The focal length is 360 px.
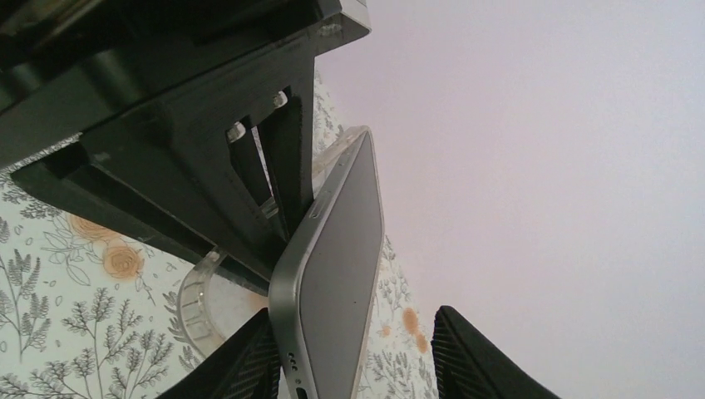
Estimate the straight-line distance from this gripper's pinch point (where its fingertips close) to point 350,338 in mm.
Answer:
35

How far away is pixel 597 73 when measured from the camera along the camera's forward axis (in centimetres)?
39.5

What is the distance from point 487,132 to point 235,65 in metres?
0.45

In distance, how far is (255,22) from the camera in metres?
0.08

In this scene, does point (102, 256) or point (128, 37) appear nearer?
point (128, 37)

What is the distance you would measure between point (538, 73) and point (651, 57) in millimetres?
106

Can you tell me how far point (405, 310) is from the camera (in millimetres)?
557

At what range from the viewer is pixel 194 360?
0.31m

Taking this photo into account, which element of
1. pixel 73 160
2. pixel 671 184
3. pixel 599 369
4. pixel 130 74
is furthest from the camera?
pixel 599 369

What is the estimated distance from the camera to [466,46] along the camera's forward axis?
1.548 ft

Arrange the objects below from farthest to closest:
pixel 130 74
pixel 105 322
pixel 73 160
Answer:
1. pixel 105 322
2. pixel 73 160
3. pixel 130 74

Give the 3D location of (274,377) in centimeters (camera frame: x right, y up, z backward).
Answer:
(-2.0, -4.3, -8.8)

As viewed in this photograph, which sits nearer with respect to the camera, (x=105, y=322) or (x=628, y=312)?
(x=105, y=322)

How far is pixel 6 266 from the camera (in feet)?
0.79

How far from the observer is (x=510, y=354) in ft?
1.67

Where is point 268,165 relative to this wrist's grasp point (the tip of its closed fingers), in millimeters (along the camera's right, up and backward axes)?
(-30, 46, -21)

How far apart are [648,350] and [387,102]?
0.46m

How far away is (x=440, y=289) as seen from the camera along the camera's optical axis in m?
0.56

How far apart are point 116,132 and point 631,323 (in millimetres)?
537

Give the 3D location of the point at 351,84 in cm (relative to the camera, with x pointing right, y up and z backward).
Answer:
(-0.5, 19.5, -58.7)

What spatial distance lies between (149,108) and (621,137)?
1.554 feet

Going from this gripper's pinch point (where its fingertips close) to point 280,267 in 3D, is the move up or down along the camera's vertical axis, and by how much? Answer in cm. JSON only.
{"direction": "up", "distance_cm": 1.8}

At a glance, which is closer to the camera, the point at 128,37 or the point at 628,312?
the point at 128,37

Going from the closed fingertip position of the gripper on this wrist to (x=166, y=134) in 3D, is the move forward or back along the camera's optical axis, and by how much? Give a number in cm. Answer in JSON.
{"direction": "back", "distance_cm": 3.2}

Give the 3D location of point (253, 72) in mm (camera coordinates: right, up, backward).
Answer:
(-23, 30, -83)

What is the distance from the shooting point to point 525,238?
0.47 m

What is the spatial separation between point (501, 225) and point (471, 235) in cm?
4.5
